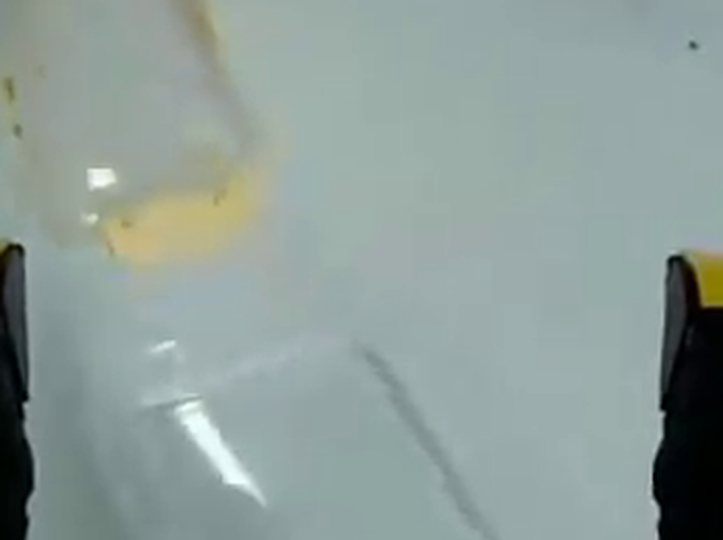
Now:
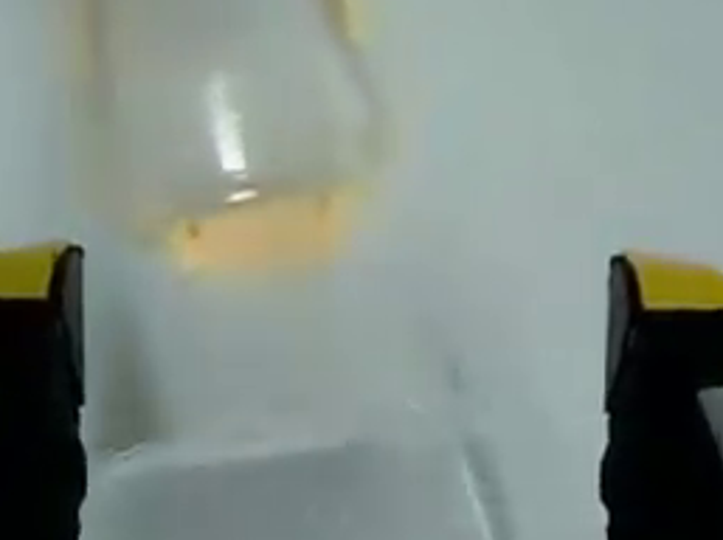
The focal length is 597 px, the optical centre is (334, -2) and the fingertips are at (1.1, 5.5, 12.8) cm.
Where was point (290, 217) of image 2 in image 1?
[193, 210]
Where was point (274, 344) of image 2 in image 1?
[197, 305]
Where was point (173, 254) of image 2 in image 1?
[103, 246]
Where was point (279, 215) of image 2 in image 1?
[185, 209]
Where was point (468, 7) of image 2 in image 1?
[317, 40]
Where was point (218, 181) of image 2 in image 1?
[129, 187]
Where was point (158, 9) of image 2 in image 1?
[61, 65]
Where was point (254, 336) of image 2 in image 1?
[180, 301]
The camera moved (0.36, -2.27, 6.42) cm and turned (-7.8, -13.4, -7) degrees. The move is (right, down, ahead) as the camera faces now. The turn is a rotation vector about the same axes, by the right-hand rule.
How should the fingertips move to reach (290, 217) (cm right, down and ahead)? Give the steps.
Same point in image 1: (193, 210)
Lens distortion: large, but it mostly cancels out here
Without the rotation = (193, 210) rotated by (7.8, 13.4, 7) degrees = (319, 108)
Shift in y = 108 - 217 = -109 px
Pixels from centre = 108 - (-2) = 110 px
Depth = (focal length * move down - pixels from centre * move ahead) / shift = (597 * (-2.27) - 110 * 6.42) / (-109) = (-1355.19 - 706.2) / (-109) = -2061.39 / (-109) = 18.9 cm
Right of the camera ≈ -1.5 cm
Down from the camera ≈ 7.3 cm
Offset = (right, down, depth) - fingertips = (-1.5, 7.3, 18.9) - (1.1, 5.5, 12.8) = (-2.6, 1.8, 6.1) cm
Between the fingers? no
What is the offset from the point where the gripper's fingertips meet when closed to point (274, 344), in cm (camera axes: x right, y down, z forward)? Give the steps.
Same point in image 1: (197, 305)
Lens distortion: large, but it mostly cancels out here
Without the rotation = (197, 305) rotated by (7.8, 13.4, 7) degrees = (314, 192)
Shift in y = 192 - 344 = -152 px
Pixels from centre = 192 - (-2) = 194 px
Depth = (focal length * move down - pixels from centre * move ahead) / shift = (597 * (-2.27) - 194 * 6.42) / (-152) = (-1355.19 - 1245.48) / (-152) = -2600.67 / (-152) = 17.1 cm
Right of the camera ≈ -2.0 cm
Down from the camera ≈ 11.3 cm
Offset = (right, down, depth) - fingertips = (-2.0, 11.3, 17.1) - (1.1, 5.5, 12.8) = (-3.1, 5.8, 4.3) cm
Between the fingers? no
